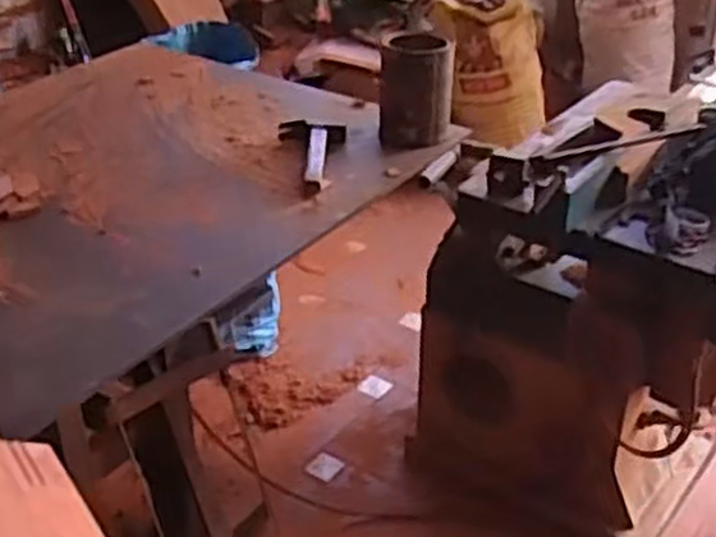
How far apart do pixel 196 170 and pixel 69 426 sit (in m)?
0.45

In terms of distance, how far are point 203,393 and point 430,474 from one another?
1.733ft

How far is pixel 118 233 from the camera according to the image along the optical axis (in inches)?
53.72

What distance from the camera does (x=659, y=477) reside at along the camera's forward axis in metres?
1.93

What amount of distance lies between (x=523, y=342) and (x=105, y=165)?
87.3 centimetres

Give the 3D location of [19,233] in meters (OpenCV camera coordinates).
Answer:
(-0.499, -0.052, 1.376)

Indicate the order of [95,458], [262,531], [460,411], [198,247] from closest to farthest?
[198,247]
[95,458]
[262,531]
[460,411]

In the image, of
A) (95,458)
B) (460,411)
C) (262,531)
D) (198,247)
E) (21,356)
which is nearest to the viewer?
(21,356)

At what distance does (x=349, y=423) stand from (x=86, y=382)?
115.7 centimetres

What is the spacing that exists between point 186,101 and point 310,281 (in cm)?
86.3

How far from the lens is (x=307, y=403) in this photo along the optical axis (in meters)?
2.24

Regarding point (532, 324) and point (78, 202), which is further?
point (532, 324)

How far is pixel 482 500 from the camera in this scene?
2006mm

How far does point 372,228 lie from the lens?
2.86 meters

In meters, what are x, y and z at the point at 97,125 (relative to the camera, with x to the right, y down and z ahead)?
(-0.479, -0.263, 1.720)

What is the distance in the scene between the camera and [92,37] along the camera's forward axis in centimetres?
272.8

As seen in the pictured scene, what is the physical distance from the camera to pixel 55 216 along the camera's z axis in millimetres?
1410

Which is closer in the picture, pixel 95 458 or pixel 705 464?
pixel 95 458

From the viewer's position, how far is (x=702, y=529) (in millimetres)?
1925

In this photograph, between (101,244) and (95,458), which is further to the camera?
(95,458)

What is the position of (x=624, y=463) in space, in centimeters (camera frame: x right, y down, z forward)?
(53.6, 39.2, 188.8)

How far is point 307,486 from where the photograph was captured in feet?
6.61

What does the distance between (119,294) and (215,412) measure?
0.89 metres
